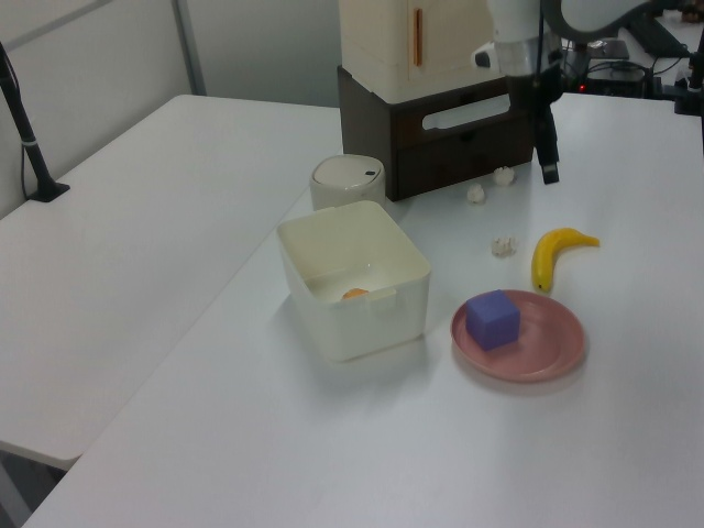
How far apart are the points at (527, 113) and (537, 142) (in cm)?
8.0
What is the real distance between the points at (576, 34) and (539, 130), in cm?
16.5
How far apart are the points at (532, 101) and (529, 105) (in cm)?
0.7
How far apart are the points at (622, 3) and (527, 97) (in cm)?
20.2
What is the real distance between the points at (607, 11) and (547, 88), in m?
0.176
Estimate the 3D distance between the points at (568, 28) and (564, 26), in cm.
0.4
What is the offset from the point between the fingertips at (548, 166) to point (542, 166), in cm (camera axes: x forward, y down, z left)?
-5.2, 0.8, 2.3
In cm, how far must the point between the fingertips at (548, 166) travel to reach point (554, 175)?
5.9
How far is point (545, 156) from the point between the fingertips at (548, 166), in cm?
8.6
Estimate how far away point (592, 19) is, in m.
0.766
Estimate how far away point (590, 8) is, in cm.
75.8
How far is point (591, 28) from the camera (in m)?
0.775
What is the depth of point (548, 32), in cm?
88.4
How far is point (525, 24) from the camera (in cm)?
87.6
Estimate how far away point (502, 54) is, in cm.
91.9
